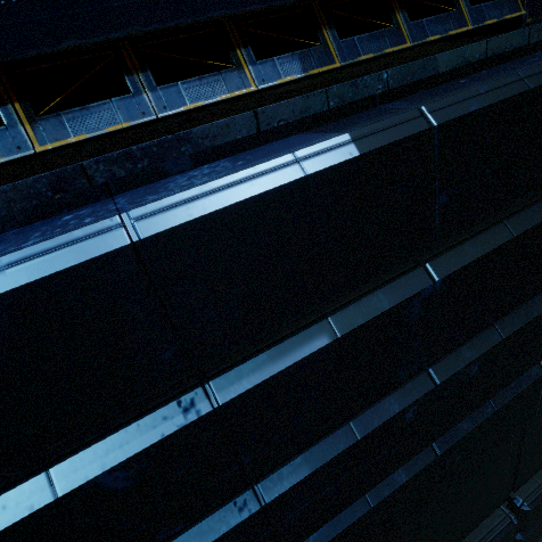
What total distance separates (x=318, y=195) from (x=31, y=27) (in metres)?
1.24

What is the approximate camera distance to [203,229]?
4.81 feet

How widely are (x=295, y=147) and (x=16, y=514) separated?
1.99 metres

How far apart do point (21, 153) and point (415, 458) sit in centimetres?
348

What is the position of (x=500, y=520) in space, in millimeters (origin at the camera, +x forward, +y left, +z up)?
(5151, -3346, -3637)

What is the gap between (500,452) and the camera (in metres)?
4.40

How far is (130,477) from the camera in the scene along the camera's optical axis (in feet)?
5.80

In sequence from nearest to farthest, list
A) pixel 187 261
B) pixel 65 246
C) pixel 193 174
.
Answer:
1. pixel 65 246
2. pixel 187 261
3. pixel 193 174

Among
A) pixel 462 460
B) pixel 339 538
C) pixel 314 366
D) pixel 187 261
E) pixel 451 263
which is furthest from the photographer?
pixel 462 460

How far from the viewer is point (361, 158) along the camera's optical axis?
1.66 meters

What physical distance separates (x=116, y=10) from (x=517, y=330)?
3432 mm

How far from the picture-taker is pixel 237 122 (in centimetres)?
179

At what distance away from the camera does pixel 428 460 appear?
10.3ft

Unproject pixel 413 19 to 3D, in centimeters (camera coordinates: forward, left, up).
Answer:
(220, -88, 155)

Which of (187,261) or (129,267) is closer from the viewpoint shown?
(129,267)

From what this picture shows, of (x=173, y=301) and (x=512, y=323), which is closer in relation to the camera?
(x=173, y=301)

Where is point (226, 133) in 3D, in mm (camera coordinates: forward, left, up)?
(1786, 216, 669)

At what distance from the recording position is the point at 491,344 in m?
2.88

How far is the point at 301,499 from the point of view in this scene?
246cm

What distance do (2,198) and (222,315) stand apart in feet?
3.26

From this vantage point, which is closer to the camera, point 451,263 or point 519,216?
point 451,263

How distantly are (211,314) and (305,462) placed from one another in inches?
56.2

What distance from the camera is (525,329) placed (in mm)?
3023
